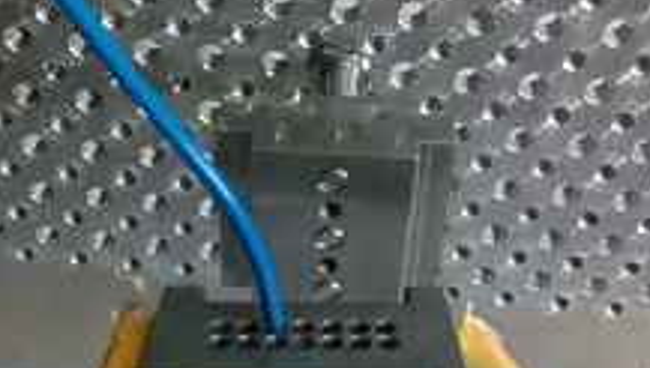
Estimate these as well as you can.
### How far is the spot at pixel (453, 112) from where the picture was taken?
291 millimetres

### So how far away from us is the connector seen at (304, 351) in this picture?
116 millimetres

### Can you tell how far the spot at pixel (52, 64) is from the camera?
287 millimetres

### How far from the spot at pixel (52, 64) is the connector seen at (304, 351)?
200 millimetres

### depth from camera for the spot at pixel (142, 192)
316 millimetres

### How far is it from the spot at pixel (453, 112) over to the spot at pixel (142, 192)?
112 millimetres

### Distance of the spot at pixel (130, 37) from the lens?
279 millimetres

